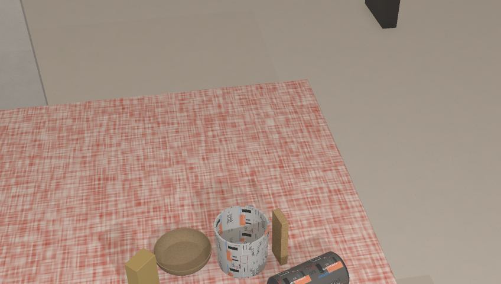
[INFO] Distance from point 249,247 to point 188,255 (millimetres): 142 mm
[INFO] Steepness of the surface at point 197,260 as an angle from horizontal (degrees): 0 deg
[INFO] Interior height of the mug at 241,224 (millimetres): 83 mm
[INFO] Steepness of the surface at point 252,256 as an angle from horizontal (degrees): 88 deg
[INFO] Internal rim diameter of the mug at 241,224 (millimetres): 87 mm
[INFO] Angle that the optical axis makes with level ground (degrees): 38 deg
